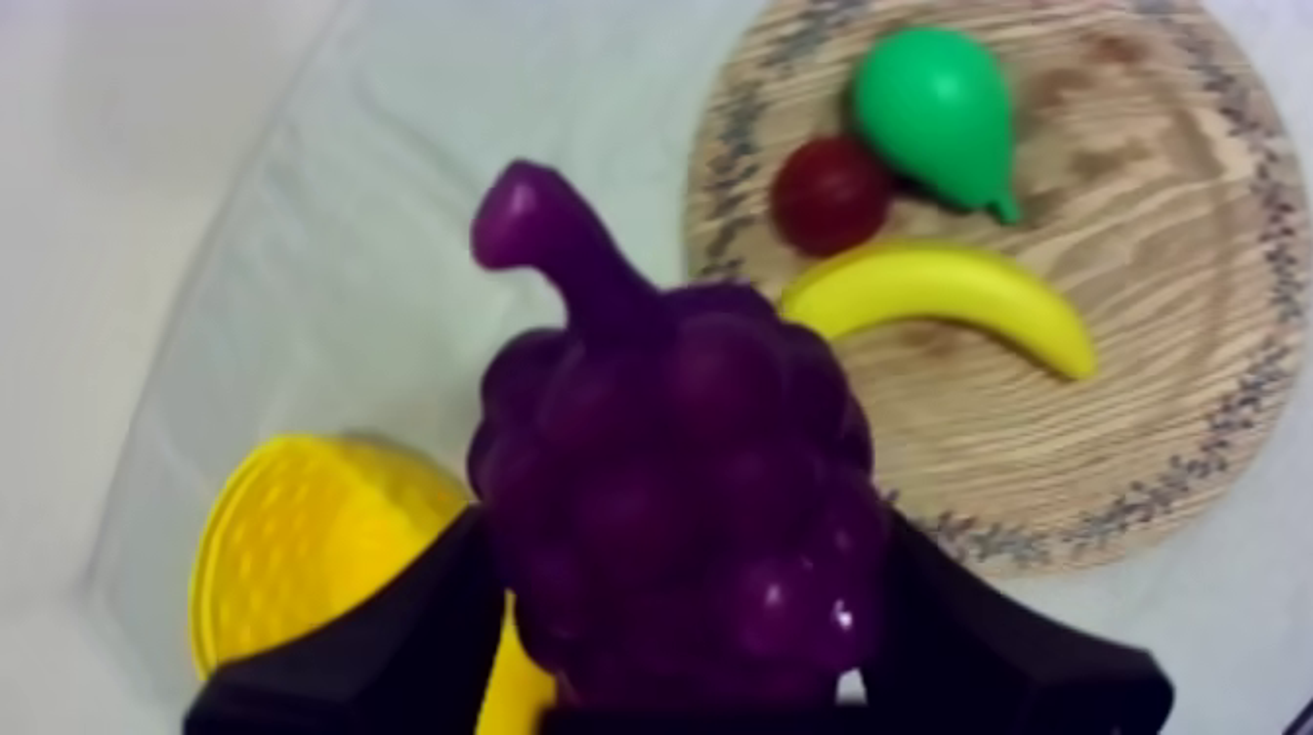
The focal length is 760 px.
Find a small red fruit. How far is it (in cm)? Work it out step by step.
Location: (831, 190)
Opposite edges: (790, 157), (870, 237)
Apparent size = sqrt((870 - 790)^2 + (237 - 157)^2) = 113 px
Actual size: about 4.9 cm
Depth = focal length * actual size / apparent size = 760 * 4.9 / 113 = 33.0 cm
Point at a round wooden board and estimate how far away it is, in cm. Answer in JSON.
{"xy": [1046, 470], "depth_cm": 32.7}
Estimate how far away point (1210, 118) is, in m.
0.286
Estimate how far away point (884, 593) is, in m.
0.110
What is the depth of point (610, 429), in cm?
10.1
